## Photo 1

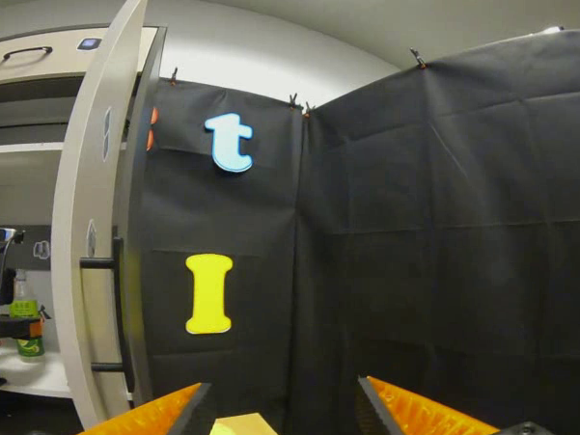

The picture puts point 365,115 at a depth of 42.2 inches.
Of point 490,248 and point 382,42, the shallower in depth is point 490,248.
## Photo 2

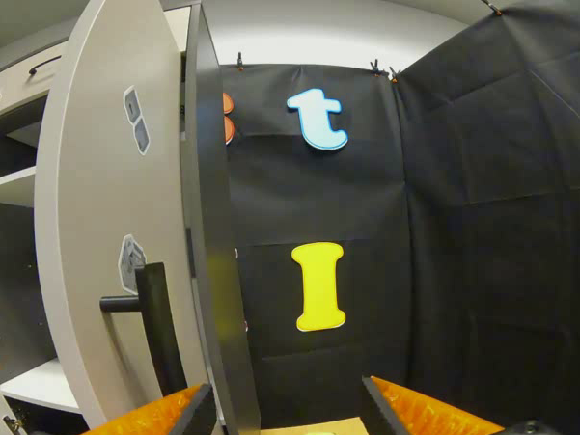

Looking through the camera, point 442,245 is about 35.7 inches away.
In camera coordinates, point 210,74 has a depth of 20.1 inches.
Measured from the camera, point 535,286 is 22.1 inches away.
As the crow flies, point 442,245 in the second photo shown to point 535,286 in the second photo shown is 14.5 inches.
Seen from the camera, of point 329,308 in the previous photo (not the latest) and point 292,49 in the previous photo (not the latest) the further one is point 292,49 in the previous photo (not the latest).
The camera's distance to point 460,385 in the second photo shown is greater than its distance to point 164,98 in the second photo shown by 17.4 inches.
